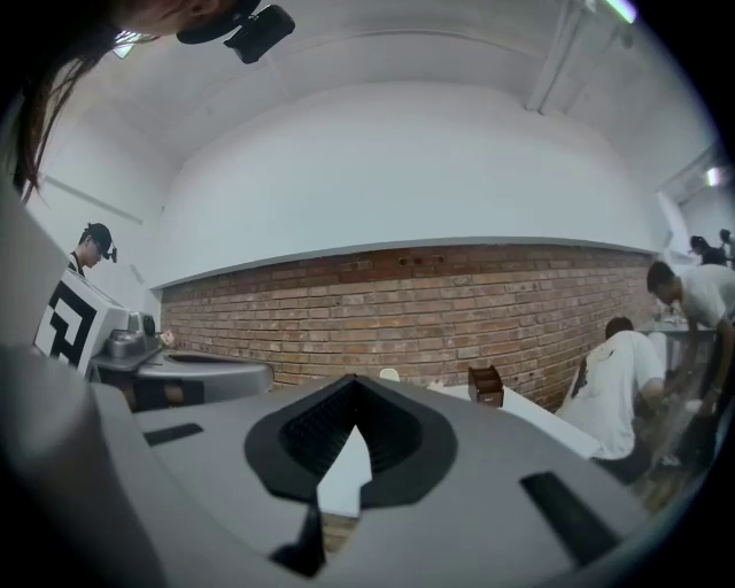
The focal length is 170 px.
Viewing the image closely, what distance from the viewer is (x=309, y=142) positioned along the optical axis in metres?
0.859

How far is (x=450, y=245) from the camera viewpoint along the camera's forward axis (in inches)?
29.82

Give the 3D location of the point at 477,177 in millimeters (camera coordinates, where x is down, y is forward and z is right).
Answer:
(-601, 703, 600)

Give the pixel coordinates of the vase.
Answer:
[389,376]

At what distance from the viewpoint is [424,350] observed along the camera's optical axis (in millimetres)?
765

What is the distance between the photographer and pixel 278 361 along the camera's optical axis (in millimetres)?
875

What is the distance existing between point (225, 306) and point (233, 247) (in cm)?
41.5

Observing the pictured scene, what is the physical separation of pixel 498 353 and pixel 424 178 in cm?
93.7

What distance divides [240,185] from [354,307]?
3.536 feet

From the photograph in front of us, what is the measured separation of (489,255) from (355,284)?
71.9cm

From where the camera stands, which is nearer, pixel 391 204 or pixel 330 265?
pixel 391 204

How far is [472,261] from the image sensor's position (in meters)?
0.784

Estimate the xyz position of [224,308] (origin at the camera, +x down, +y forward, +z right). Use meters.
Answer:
(0.101, 0.991, -0.919)

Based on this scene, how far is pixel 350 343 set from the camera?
0.826m

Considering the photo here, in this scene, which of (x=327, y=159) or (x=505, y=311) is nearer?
(x=505, y=311)

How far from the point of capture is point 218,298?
3.323ft

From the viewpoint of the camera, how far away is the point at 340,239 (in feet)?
2.486

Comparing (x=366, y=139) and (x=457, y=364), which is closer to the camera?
(x=457, y=364)
